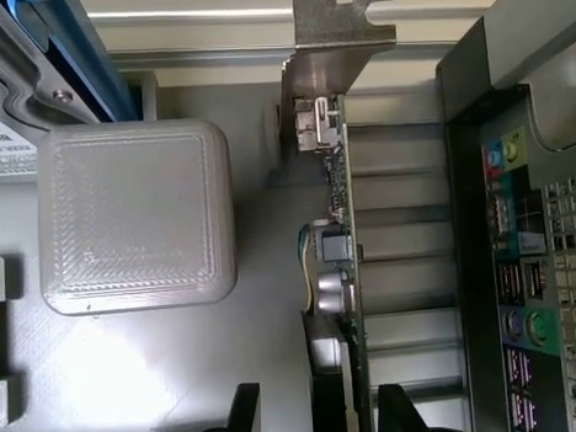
Q1. Which sits closer to the camera, the port panel or the pale printed block, in this frame?
A1. The pale printed block

Q2. Distance from the port panel @ (513,286) to the pale printed block @ (138,212) in millimeters?
A2. 170 mm

Q3. Before I do anything, I need to know how wide the pale printed block is. Answer in millimeters.
A3. 28 mm

Q4. Straight-line distance, the gpu @ (337,286) to the metal bracket @ (337,32) in millimeters?
A4. 71 mm

Q5. Work out how far the gpu is from the camera's viewpoint. Answer in millimeters.
A5. 135 mm

